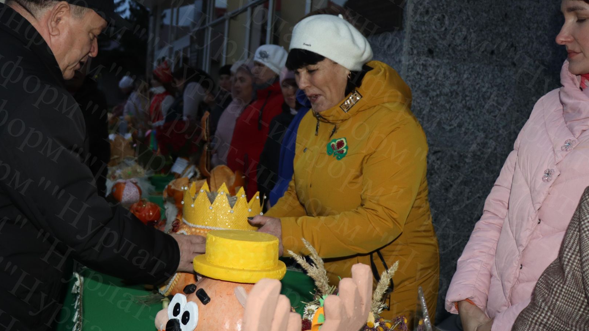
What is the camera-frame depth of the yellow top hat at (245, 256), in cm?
124.2
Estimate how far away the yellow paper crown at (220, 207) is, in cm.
175.9
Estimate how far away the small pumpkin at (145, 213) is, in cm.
273.4
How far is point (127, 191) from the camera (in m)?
3.270
